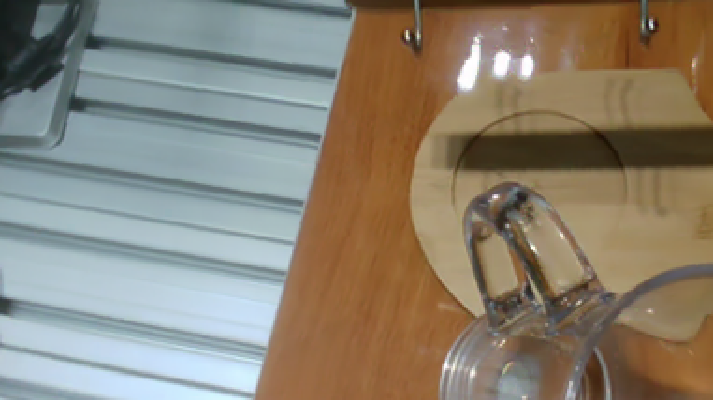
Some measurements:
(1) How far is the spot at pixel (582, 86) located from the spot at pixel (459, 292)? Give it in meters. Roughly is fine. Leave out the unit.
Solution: 0.14
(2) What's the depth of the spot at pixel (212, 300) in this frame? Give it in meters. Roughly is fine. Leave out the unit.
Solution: 0.49
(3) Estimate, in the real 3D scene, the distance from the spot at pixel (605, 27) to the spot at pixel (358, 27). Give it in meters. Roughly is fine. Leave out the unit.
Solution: 0.15
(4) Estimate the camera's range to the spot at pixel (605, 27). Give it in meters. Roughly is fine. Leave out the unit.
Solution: 0.51
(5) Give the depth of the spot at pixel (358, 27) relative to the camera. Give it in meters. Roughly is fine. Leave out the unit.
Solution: 0.55
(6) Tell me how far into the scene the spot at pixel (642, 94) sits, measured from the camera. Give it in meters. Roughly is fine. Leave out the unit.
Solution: 0.48
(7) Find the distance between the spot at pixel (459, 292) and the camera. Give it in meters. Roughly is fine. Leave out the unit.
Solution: 0.46
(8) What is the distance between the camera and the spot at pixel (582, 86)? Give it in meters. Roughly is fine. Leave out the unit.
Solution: 0.49
